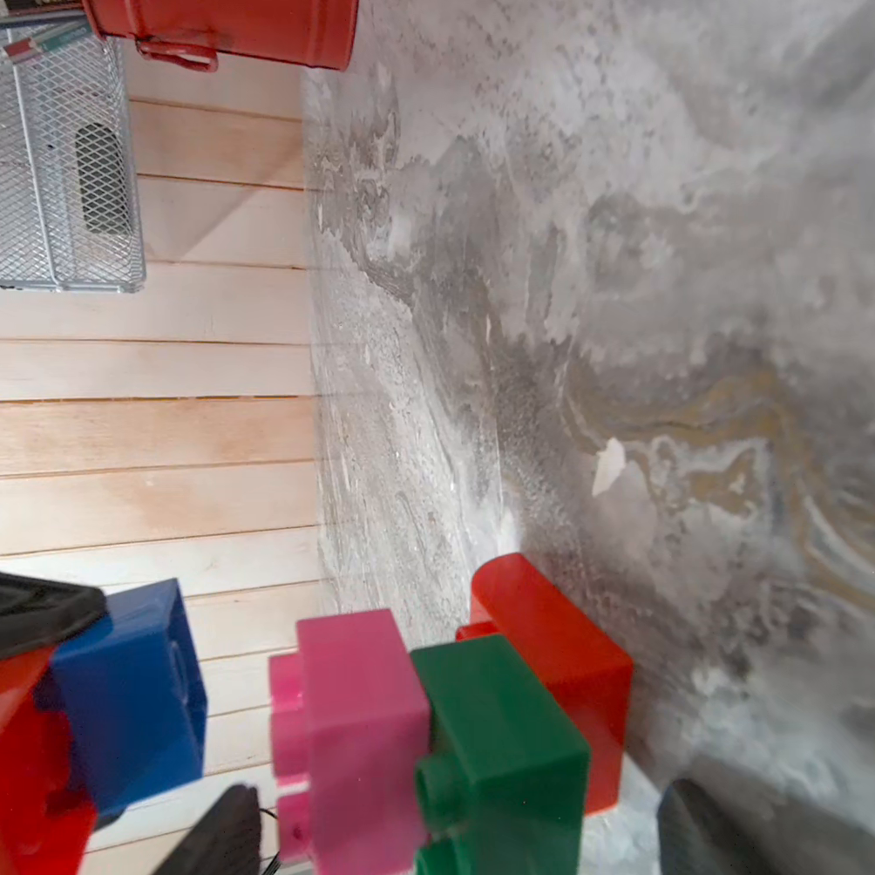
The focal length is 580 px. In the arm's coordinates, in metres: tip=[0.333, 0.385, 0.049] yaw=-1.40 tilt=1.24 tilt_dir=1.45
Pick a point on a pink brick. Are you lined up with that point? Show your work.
Pink brick: pixel (349, 703)
Where the gripper would land if lowered vertically: (617, 778)
Error right in the picture: about -0.006 m
Error up in the picture: about 0.019 m
Picture right, in the arm's axes = (cos(yaw), sin(yaw)) = (cos(-1.40), sin(-1.40)) = (0.170, -0.985)
Picture up, in the arm's axes = (-sin(yaw), cos(yaw)) = (0.985, 0.170)
Move = error right * picture right + error up * picture up = -0.006 * (0.170, -0.985) + 0.019 * (0.985, 0.170) = (0.018, 0.009) m
New position = tip + move = (0.333, 0.385) + (0.018, 0.009) = (0.351, 0.394) m
Distance to move = sqrt(0.018^2 + 0.009^2) = 0.02012 m
Lined up (within 0.02 m)? 0.02012 >= 0.02, so no
